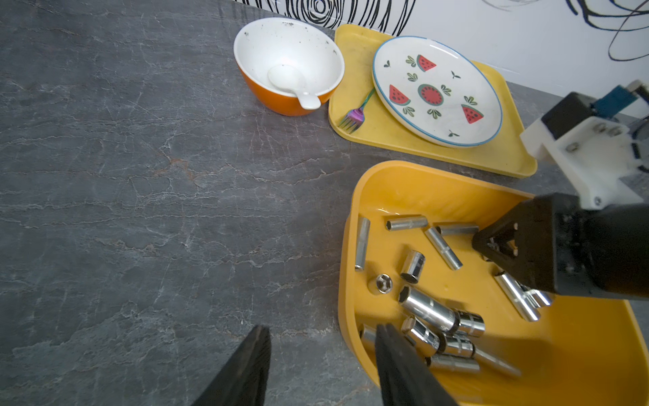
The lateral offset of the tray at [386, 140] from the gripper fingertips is 3 inches right.
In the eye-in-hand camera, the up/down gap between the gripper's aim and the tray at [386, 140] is 1 inch up.
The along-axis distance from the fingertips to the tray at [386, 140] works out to 9 inches.
